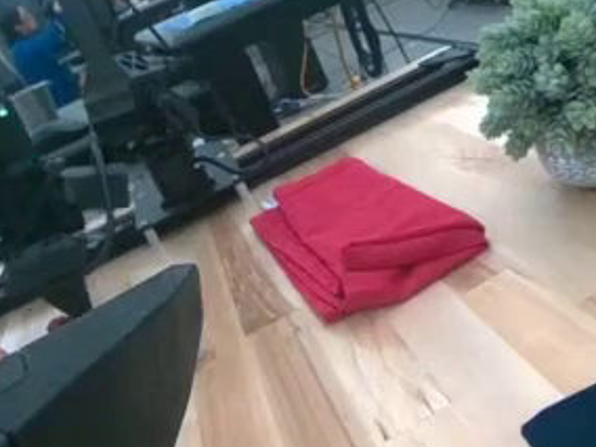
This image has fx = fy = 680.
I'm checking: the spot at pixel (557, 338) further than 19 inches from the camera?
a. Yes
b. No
b.
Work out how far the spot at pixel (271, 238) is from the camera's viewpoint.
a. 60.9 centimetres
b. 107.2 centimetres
a.
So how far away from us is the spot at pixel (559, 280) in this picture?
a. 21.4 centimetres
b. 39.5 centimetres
b.
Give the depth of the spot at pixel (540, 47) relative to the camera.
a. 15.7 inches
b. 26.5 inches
a.
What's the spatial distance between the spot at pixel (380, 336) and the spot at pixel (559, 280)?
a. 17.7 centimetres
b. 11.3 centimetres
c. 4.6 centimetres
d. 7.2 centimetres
b.
